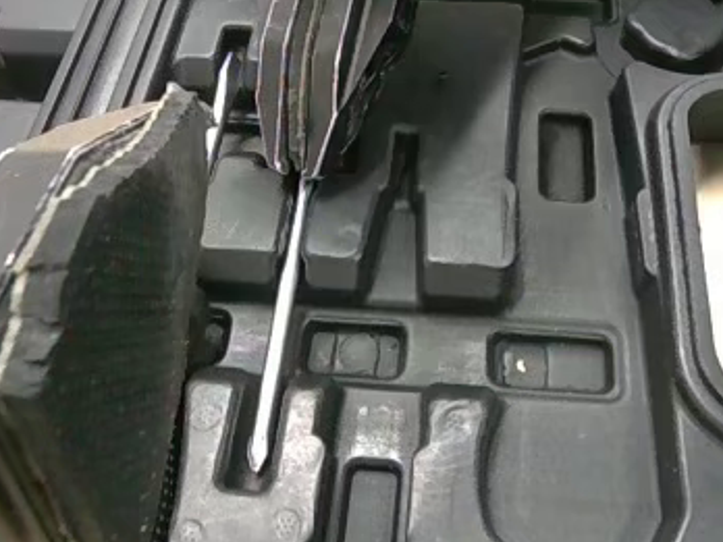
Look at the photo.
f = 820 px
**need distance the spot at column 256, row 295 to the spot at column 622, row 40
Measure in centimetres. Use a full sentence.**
distance from the spot at column 256, row 295 to the spot at column 622, row 40 is roughly 12.9 cm

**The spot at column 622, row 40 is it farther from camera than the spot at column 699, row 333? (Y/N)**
Y

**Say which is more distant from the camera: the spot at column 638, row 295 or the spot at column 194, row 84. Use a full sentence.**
Of the spot at column 638, row 295 and the spot at column 194, row 84, the one farther from the camera is the spot at column 194, row 84.

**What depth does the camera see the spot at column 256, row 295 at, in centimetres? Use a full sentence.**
The spot at column 256, row 295 lies at roughly 19.7 cm from the camera.

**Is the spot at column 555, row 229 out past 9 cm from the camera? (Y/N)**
Y

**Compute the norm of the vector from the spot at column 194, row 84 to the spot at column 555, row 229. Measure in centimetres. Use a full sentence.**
The segment joining the spot at column 194, row 84 and the spot at column 555, row 229 has a length of 10.9 cm.

